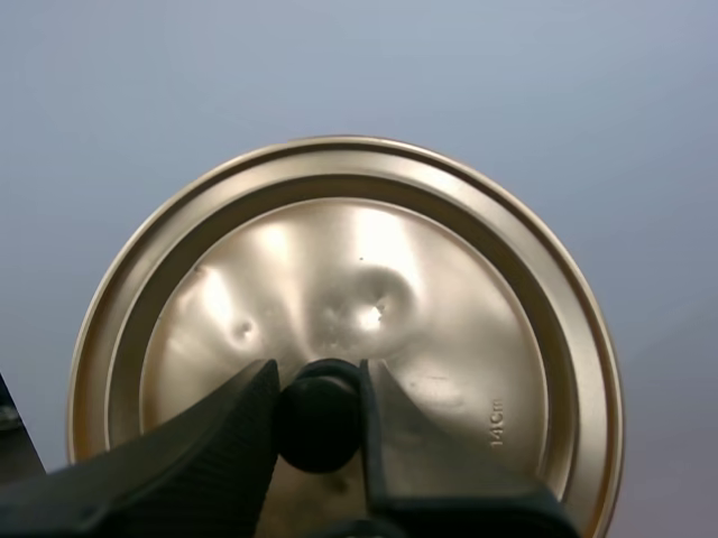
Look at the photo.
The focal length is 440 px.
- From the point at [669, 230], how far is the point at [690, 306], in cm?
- I get 8.9 centimetres.
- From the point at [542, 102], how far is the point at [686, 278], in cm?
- I get 23.8 centimetres.
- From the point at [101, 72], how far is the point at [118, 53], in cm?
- I get 2.3 centimetres.
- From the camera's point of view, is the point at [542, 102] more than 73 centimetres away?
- Nope
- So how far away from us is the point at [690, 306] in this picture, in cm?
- The point at [690, 306] sits about 45.0 centimetres away.
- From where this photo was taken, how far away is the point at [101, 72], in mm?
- 381 millimetres from the camera.
